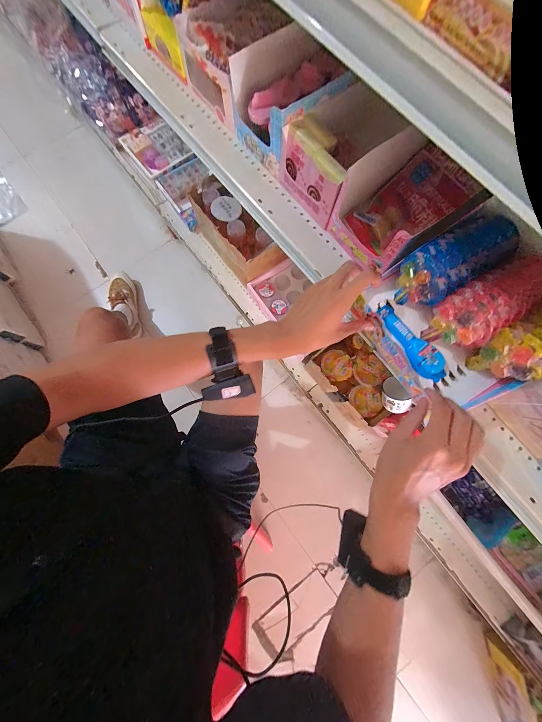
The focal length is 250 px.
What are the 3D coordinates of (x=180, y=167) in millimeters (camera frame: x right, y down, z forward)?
(-337, -717, 931)

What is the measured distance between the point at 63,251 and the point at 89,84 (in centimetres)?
62.5

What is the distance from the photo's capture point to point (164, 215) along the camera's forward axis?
0.968 metres

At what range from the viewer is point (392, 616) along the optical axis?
10.94 inches

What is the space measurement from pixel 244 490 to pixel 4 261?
136.3 centimetres

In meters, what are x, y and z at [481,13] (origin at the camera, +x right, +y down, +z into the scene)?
(0.120, -0.198, 0.143)

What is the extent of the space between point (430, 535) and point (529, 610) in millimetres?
214

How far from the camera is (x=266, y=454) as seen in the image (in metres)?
0.955

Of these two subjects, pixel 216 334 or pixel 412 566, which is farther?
pixel 412 566

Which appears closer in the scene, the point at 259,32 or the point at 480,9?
the point at 480,9

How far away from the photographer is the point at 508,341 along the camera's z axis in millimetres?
290

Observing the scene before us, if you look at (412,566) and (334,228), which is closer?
(334,228)

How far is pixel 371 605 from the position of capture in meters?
0.294

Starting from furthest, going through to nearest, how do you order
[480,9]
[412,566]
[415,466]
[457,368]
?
[412,566] > [457,368] > [415,466] > [480,9]

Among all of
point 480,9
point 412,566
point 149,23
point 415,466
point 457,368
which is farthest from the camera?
point 412,566

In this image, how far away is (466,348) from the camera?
0.362 metres

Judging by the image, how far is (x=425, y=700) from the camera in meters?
0.966

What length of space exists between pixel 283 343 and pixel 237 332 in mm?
63

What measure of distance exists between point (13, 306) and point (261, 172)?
3.979 ft

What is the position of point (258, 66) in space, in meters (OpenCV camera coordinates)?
(-0.021, -0.487, 0.416)

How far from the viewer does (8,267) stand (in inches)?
41.33

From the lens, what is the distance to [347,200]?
0.410 m

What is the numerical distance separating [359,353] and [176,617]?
66.0 centimetres
